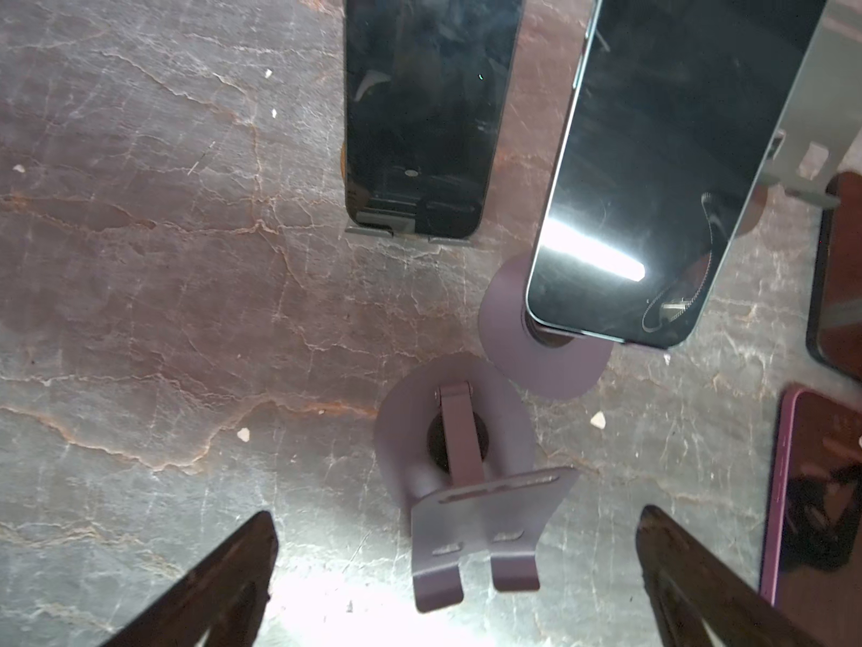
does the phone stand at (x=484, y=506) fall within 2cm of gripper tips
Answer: No
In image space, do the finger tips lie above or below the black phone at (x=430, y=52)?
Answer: Below
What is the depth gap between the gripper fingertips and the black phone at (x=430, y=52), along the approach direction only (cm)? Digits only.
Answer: 12
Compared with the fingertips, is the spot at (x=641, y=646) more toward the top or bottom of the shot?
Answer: Bottom
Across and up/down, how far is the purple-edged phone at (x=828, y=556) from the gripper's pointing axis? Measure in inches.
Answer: right 8 and down 4
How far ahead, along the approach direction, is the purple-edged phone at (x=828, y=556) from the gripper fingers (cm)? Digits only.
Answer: 6
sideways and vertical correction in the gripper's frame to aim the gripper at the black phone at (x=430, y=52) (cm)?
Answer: left 1 and up 11
